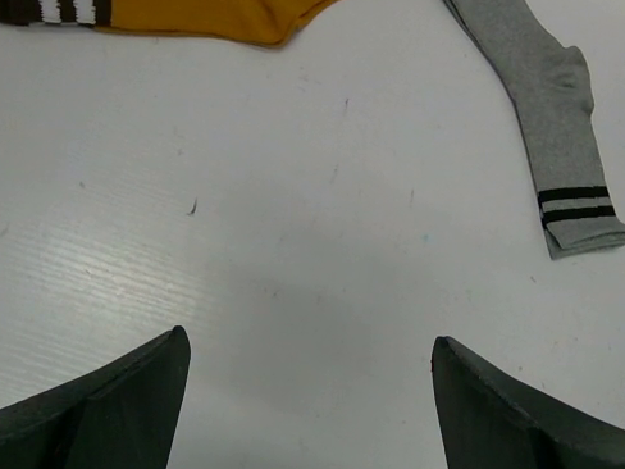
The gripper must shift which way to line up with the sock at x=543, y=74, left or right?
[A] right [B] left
[A] right
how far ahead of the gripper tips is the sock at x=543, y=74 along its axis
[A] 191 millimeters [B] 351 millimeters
[B] 351 millimeters
